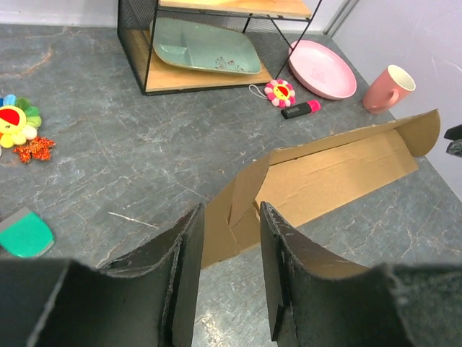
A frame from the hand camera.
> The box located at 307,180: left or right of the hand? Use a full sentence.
Measured against the claw, the box located at 307,180 lies right.
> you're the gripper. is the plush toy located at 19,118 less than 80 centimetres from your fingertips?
Yes.
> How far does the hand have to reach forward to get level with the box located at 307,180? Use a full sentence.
Only counting the approach direction, the box located at 307,180 is forward of the fingertip plane by 87 millimetres.
